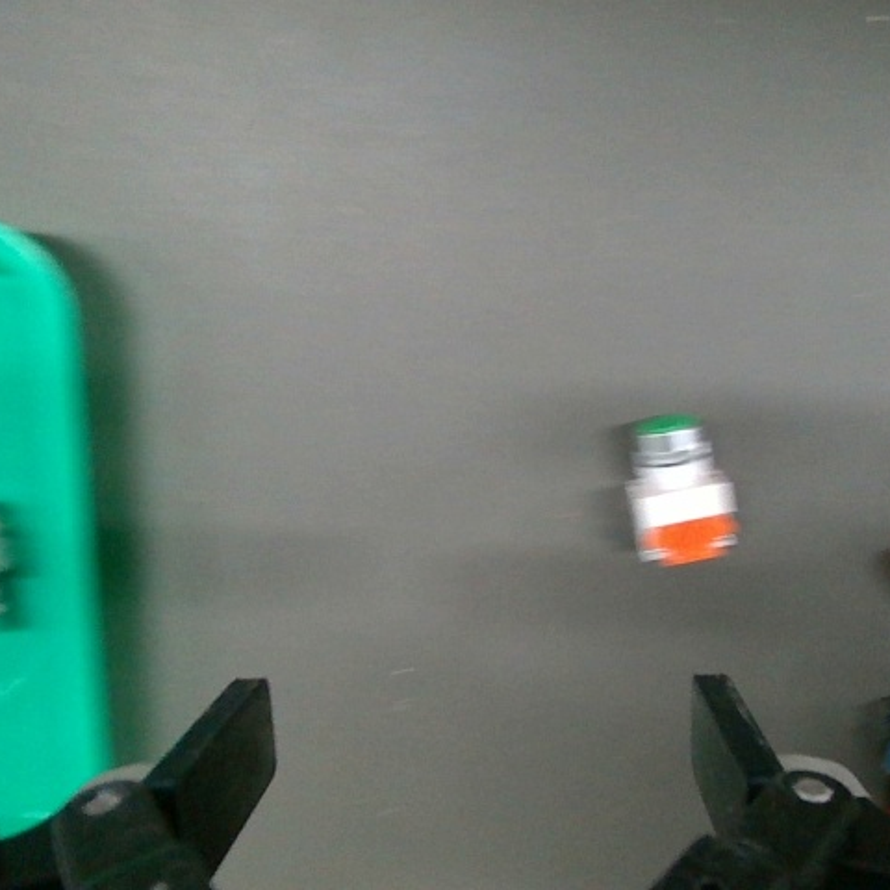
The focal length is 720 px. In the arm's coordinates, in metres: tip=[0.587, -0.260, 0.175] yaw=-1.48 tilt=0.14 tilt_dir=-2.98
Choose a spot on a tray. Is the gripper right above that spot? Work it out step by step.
Tray: pixel (17, 371)
Going straight down, the gripper lands at: (504, 498)
Offset right in the picture: about -0.218 m
Offset up in the picture: about 0.065 m
Picture right, in the arm's axes = (cos(yaw), sin(yaw)) = (cos(-1.48), sin(-1.48)) = (0.091, -0.996)
Picture up, in the arm's axes = (-sin(yaw), cos(yaw)) = (0.996, 0.091)
Move = offset right * picture right + offset up * picture up = -0.218 * (0.091, -0.996) + 0.065 * (0.996, 0.091) = (0.045, 0.223) m
New position = tip + move = (0.587, -0.260) + (0.045, 0.223) = (0.632, -0.037) m
Distance to move = sqrt(0.045^2 + 0.223^2) = 0.227 m
Lined up (within 0.02 m)? 0.227 >= 0.02, so no
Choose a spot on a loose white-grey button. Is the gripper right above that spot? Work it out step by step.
Loose white-grey button: pixel (681, 494)
Going straight down, the gripper lands at: (504, 498)
Offset right in the picture: about 0.078 m
Offset up in the picture: about 0.009 m
Picture right, in the arm's axes = (cos(yaw), sin(yaw)) = (cos(-1.48), sin(-1.48)) = (0.091, -0.996)
Picture up, in the arm's axes = (-sin(yaw), cos(yaw)) = (0.996, 0.091)
Move = offset right * picture right + offset up * picture up = 0.078 * (0.091, -0.996) + 0.009 * (0.996, 0.091) = (0.016, -0.077) m
New position = tip + move = (0.587, -0.260) + (0.016, -0.077) = (0.603, -0.337) m
Distance to move = sqrt(0.016^2 + (-0.077)^2) = 0.079 m
Lined up (within 0.02 m)? 0.079 >= 0.02, so no
